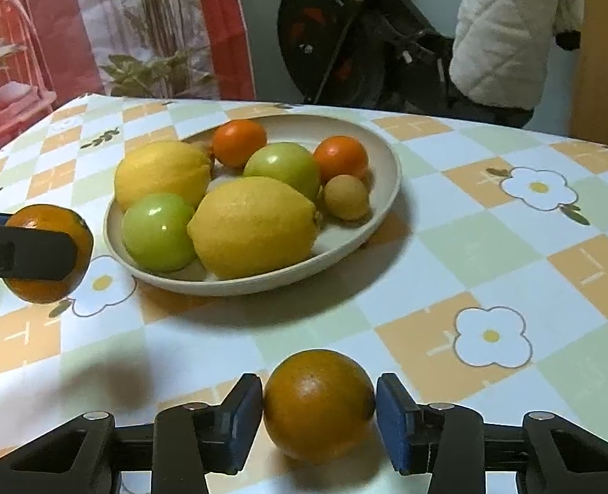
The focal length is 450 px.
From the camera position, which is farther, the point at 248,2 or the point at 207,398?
the point at 248,2

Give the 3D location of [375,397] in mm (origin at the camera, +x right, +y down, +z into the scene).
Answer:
(22, 47, 138)

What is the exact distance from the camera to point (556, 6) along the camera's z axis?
538 mm

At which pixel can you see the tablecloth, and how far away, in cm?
[524, 281], 22.8 cm

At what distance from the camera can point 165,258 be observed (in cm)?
24.7

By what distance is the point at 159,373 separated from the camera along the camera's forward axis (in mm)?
217

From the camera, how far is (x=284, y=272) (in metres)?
0.219

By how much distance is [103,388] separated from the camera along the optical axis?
0.699 feet

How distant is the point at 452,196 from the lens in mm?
296

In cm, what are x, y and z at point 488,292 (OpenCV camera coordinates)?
(9.7, 2.3, 22.6)

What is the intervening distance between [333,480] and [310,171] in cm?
17.0

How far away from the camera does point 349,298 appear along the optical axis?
23.8 cm

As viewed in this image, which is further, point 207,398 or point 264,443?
point 207,398

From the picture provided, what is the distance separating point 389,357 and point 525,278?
91 mm

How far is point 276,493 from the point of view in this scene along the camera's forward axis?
162 millimetres

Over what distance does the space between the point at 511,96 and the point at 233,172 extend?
532 mm

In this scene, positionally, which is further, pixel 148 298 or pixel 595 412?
pixel 148 298

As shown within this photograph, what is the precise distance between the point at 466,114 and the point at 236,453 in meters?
1.004
